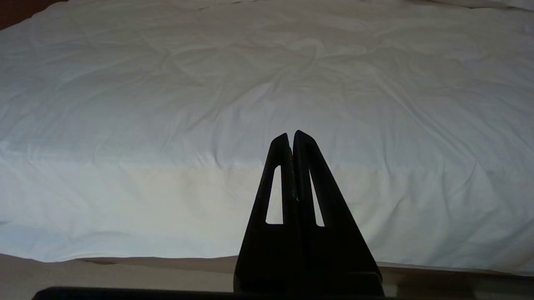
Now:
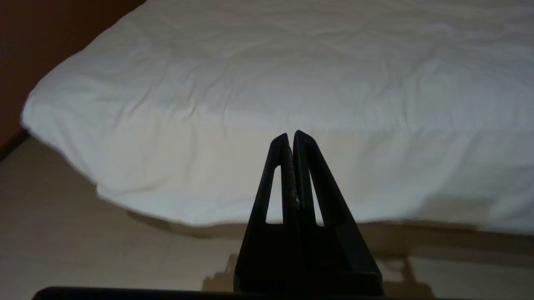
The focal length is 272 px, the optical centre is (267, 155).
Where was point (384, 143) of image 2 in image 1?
[199, 180]
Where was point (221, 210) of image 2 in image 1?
[73, 245]
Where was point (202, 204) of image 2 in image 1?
[52, 240]
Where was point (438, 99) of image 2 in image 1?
[254, 130]
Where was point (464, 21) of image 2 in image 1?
[343, 34]
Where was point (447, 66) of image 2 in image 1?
[278, 90]
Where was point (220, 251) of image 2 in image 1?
[120, 278]
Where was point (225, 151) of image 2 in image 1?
[47, 189]
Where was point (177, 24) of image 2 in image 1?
[38, 43]
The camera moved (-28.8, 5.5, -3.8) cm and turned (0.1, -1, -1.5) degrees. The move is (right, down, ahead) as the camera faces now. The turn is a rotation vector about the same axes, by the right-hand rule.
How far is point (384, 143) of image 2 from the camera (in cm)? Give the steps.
In image 1: (199, 180)
Lens distortion: small
Without the rotation = (199, 180) rotated by (-0.1, 1, 1.5) degrees = (203, 179)
Parallax in x = 203 - 384 = -181 px
Pixels from centre = 203 - 267 = -64 px
Depth = (focal length * move right - pixels from centre * move ahead) / parallax = (272 * (-28.8) - (-64) * (-3.8)) / (-181) = (-7833.6 - 243.2) / (-181) = -8076.8 / (-181) = 44.6 cm
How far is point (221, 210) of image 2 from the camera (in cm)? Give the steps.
In image 1: (73, 245)
Lens distortion: small
Without the rotation = (73, 245) rotated by (-0.1, 1, 1.5) degrees = (78, 239)
Parallax in x = 78 - 221 = -143 px
Pixels from centre = 78 - 267 = -189 px
Depth = (focal length * move right - pixels from centre * move ahead) / parallax = (272 * (-28.8) - (-189) * (-3.8)) / (-143) = (-7833.6 - 718.2) / (-143) = -8551.8 / (-143) = 59.8 cm
